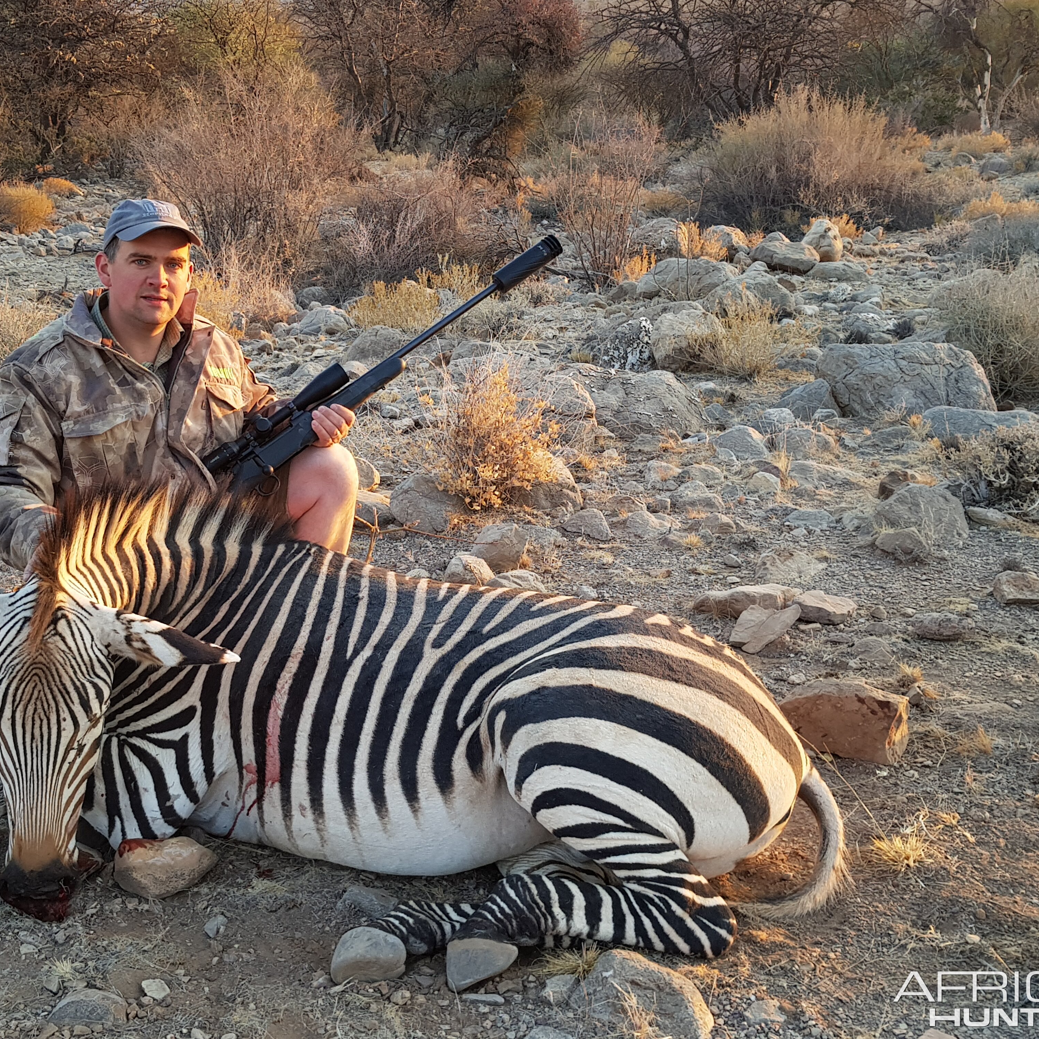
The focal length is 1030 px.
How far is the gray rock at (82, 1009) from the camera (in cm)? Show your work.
Opposite edges: (49, 1016), (126, 1016)
Physical span ≈ 19.3 cm
Apparent span = 126 - 49 = 77 px
Distance from the camera = focal length · physical span / apparent span = 1030 · 19.3 / 77 = 258.2 cm
